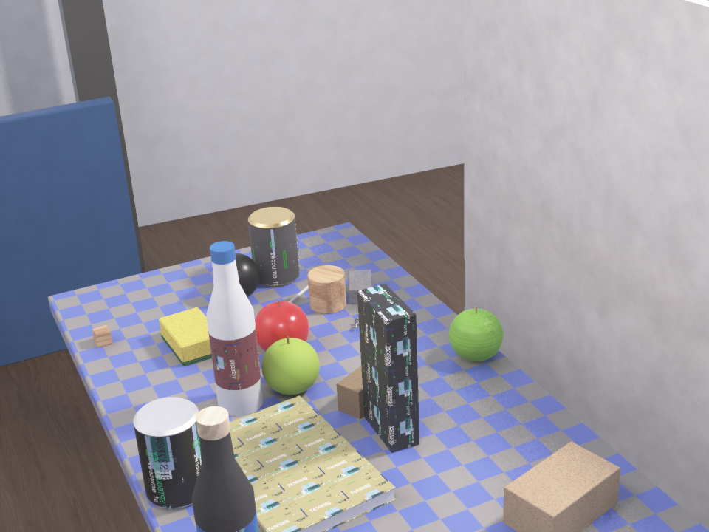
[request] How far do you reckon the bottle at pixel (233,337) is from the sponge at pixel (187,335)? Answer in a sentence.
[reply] That's roughly 20 cm.
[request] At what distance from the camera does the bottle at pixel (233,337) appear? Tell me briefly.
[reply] 132 cm, roughly.
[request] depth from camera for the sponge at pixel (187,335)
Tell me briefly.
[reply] 150 cm.
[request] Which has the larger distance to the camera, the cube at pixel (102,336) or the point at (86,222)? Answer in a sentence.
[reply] That would be the point at (86,222).
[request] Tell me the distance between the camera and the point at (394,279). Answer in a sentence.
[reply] That's 168 cm.
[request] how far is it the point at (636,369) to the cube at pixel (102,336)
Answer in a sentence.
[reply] That's roughly 80 cm.
